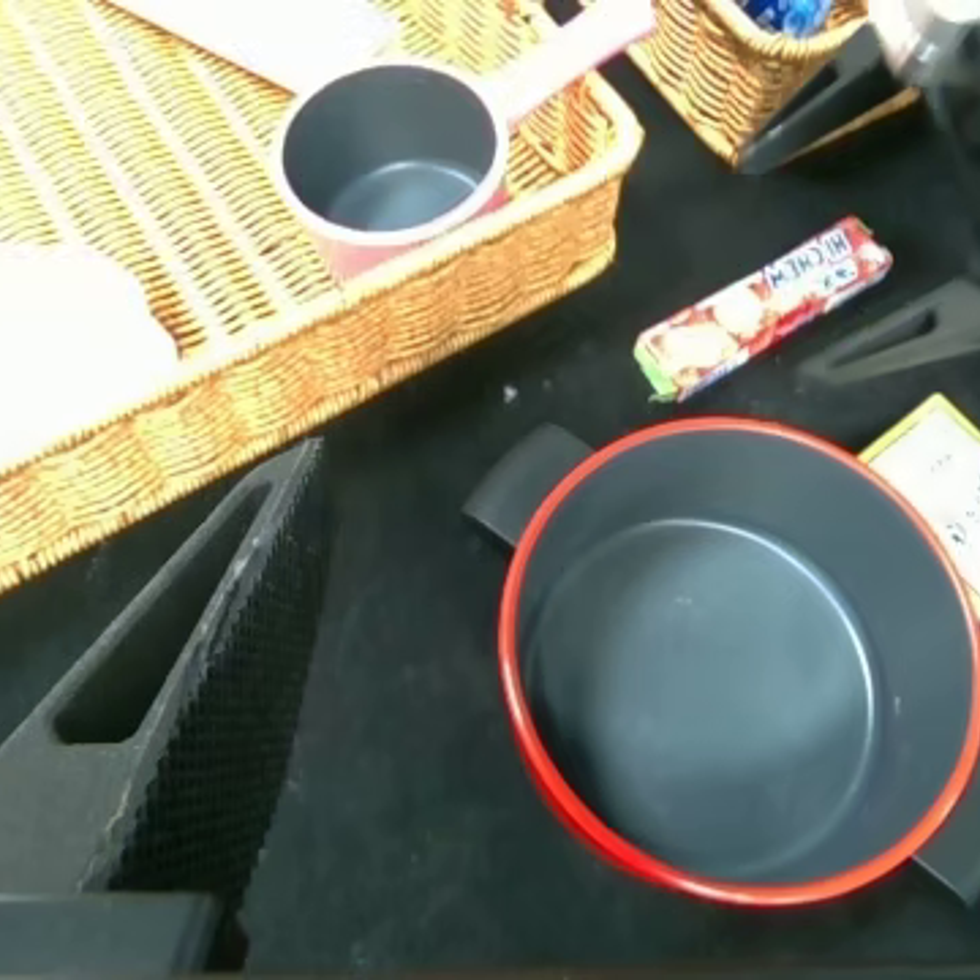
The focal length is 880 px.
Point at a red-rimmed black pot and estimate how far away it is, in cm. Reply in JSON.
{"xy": [744, 662], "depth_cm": 32.1}
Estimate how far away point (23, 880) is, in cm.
6.2
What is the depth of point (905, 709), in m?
0.299
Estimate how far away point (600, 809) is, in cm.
29.4
